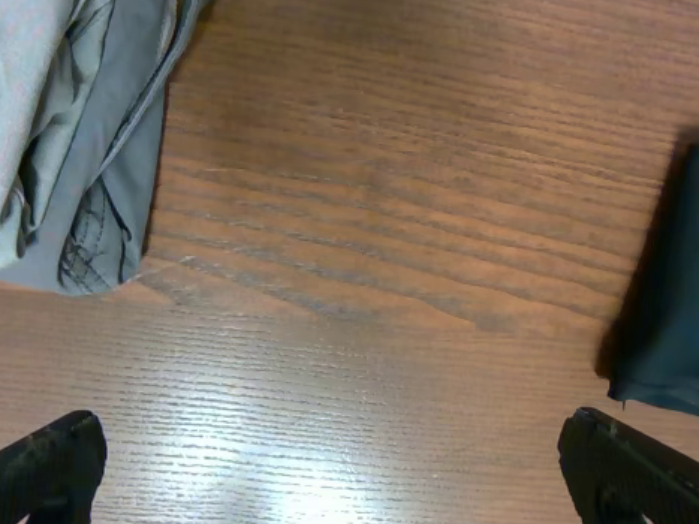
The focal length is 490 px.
Please verify whether the lens is less than 41 mm from point (26, 446). Return a boolean. false
What's the z-distance of point (457, 277) from the camera? In millimetres, please. 263 mm
What depth does the camera see point (240, 493) at? In millimetres, please. 253 mm
How far into the scene is point (606, 310), counting from the camera? In millimetres, please. 277 mm
Checking: how far is point (509, 324) from my camera right now? In millimetres, please. 269 mm
What distance is point (150, 241) from the camera at? In millimetres, please. 238 mm
Let me know the depth of point (421, 367). In millimetres, please. 263 mm
Q: distance between point (150, 241) and point (509, 324)? In millimetres, please. 194 mm
